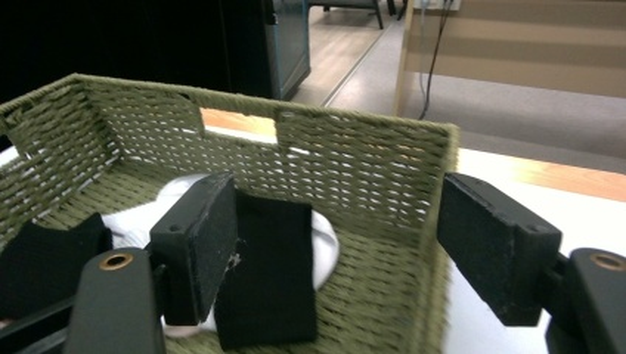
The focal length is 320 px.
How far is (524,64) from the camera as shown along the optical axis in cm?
125.2

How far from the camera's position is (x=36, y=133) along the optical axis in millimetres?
307

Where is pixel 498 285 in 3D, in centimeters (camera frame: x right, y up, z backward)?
(4.4, -2.6, -7.5)

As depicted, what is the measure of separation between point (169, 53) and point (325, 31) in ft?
6.166

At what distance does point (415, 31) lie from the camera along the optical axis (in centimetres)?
130.5

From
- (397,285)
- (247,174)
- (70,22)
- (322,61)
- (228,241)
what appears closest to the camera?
(228,241)

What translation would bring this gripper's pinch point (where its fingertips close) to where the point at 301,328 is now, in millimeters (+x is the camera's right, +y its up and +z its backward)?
(-16, -97, -106)

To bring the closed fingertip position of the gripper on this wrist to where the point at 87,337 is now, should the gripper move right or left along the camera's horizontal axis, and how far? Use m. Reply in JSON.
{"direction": "left", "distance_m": 0.042}

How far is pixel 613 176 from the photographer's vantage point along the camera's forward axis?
38.1 centimetres

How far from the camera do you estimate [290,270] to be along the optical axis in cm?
24.3

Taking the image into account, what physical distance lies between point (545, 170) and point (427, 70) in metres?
1.104

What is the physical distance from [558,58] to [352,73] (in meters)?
1.237

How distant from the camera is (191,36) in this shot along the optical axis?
1.366m

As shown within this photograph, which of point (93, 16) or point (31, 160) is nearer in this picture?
point (31, 160)

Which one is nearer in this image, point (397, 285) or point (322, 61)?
point (397, 285)

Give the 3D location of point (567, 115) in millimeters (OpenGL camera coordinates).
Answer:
(1355, 323, -1690)

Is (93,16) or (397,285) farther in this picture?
(93,16)

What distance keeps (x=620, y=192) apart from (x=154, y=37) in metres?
1.548

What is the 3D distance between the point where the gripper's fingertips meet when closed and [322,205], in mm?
216

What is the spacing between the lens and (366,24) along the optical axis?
3.065 m

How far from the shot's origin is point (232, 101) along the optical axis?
278 millimetres

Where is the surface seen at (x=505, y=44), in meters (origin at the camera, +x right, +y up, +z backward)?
(0.749, 0.511, -1.234)

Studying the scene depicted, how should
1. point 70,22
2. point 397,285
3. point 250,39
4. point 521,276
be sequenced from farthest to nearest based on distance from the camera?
point 250,39 > point 70,22 > point 397,285 > point 521,276

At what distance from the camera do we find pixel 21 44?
102.9cm

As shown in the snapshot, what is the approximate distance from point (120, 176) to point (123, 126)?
0.061 m

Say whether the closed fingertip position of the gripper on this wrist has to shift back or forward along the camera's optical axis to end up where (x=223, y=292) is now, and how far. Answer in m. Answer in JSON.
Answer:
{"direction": "forward", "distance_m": 0.112}

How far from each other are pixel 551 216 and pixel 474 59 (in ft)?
3.914
